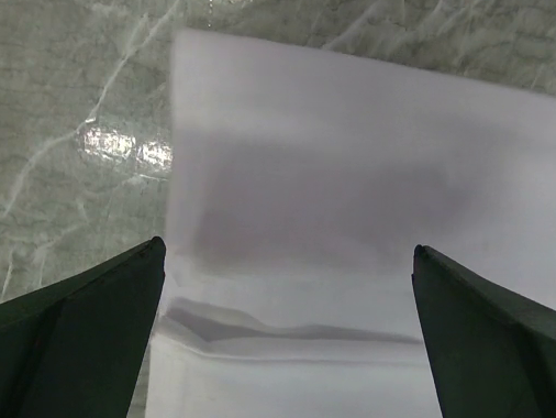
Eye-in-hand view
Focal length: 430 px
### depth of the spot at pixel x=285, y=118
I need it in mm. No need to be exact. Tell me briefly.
Roughly 177 mm.

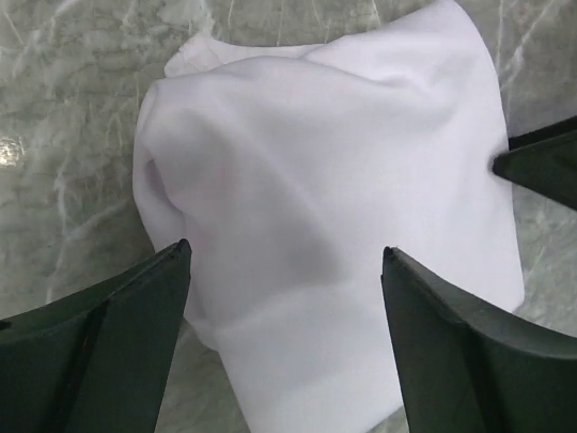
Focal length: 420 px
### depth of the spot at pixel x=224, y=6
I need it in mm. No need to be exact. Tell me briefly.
Roughly 206 mm.

